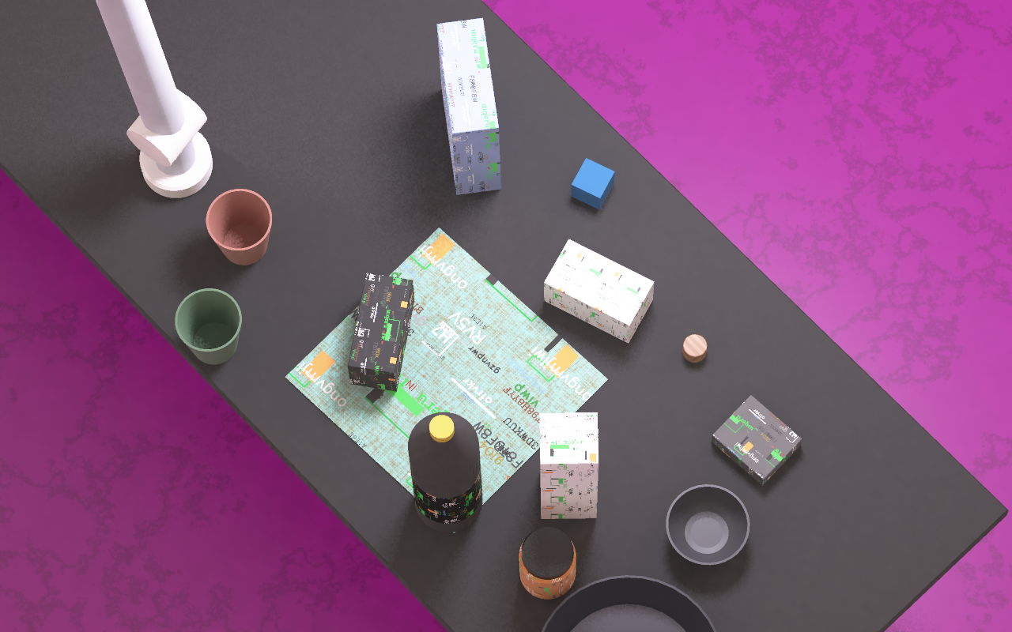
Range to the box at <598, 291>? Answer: Approximately 4.72m
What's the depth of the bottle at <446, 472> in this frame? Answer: Approximately 4.46m
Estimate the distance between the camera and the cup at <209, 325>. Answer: Approximately 4.79m
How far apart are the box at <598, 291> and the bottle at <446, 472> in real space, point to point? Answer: Approximately 0.39m
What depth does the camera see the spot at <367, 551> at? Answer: Approximately 5.35m
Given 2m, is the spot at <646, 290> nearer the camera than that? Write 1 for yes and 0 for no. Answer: 0
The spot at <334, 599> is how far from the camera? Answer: Approximately 5.33m
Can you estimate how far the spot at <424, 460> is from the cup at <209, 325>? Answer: Approximately 0.47m
